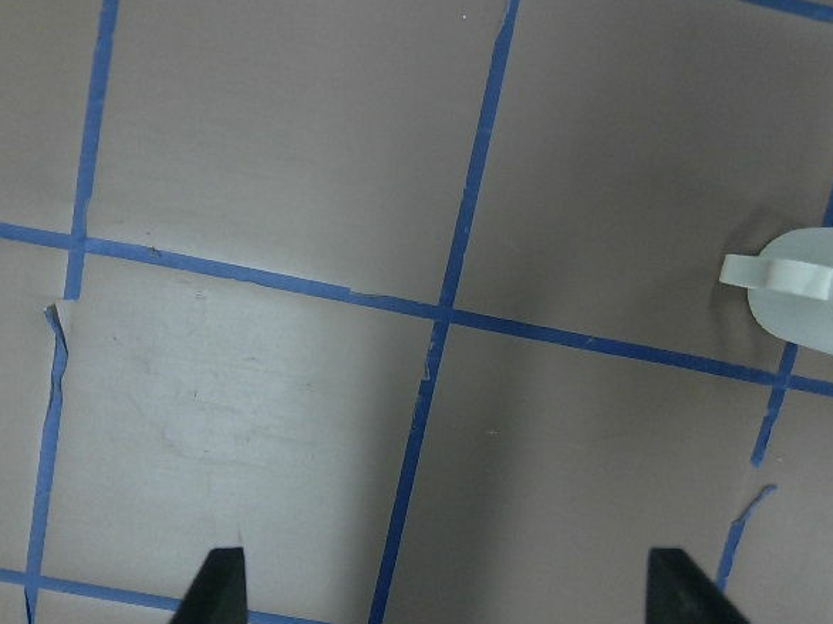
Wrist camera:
Give the two-axis move, ignoring depth, that centers the gripper on the handle. (in m) Tell me briefly. The offset is 0.207 m to the right and 0.063 m up.
Distance of the handle from the lens? (in m) Tell me briefly. It's roughly 0.365 m from the lens.
